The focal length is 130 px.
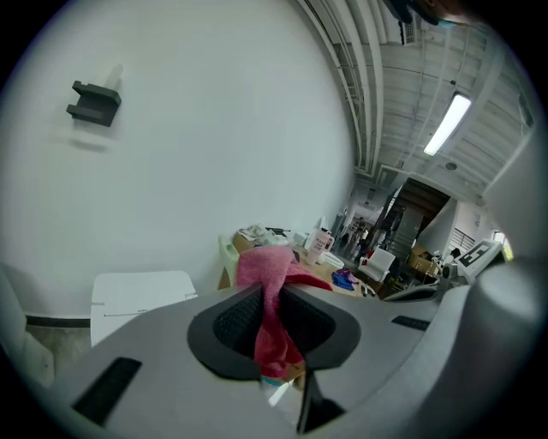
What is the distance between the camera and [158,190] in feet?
1.324

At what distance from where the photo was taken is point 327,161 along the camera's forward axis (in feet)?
4.730

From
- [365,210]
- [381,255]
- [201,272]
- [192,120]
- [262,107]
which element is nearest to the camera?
[192,120]

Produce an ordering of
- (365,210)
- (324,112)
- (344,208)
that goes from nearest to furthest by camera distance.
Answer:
(324,112) < (344,208) < (365,210)

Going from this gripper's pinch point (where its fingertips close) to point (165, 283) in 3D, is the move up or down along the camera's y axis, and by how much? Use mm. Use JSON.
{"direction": "down", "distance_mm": 191}

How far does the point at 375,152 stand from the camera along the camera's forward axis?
74.07 inches

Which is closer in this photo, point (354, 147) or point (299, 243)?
point (299, 243)

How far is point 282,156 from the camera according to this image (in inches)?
33.11

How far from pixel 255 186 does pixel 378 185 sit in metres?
4.388

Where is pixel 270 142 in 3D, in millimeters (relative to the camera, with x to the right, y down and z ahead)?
(-11, -477, 717)

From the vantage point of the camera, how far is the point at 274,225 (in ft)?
3.617

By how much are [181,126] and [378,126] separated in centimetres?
228.4

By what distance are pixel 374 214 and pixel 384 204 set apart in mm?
493

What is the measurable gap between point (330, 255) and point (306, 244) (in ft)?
3.320

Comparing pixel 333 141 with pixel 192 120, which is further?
pixel 333 141

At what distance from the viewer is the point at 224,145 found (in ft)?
1.747

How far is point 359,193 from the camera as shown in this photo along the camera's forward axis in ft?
13.484

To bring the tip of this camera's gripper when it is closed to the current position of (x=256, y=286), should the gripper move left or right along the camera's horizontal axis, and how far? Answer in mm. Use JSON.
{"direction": "left", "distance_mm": 20}

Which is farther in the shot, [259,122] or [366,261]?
[366,261]

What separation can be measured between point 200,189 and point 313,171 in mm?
1118

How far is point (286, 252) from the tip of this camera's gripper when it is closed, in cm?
2.7

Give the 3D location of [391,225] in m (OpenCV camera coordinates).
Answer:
(3.275, 0.110, 2.800)

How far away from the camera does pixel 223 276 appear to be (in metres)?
0.831

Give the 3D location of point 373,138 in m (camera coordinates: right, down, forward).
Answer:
(1.745, -1.419, 1.658)

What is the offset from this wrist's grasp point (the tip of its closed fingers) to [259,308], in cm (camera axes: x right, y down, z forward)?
(-1.9, 1.8, -1.6)

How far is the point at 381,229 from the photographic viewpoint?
3127 millimetres

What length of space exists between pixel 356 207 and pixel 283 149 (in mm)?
4668
